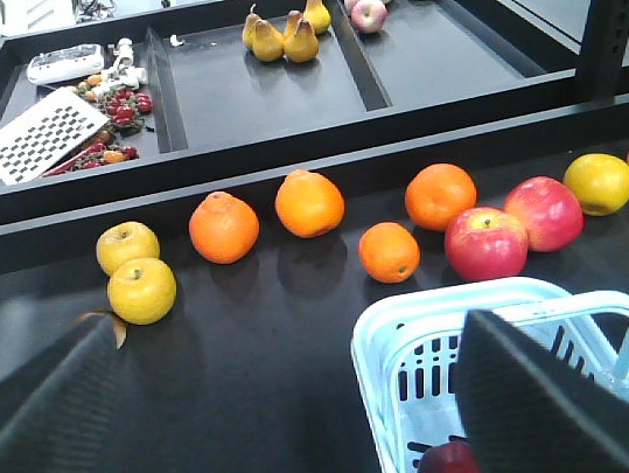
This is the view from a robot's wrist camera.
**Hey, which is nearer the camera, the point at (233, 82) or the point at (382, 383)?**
The point at (382, 383).

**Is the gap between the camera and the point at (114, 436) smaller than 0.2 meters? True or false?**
False.

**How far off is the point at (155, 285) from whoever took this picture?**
Approximately 0.691 meters.

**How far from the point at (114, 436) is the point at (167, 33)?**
Approximately 1.120 meters.

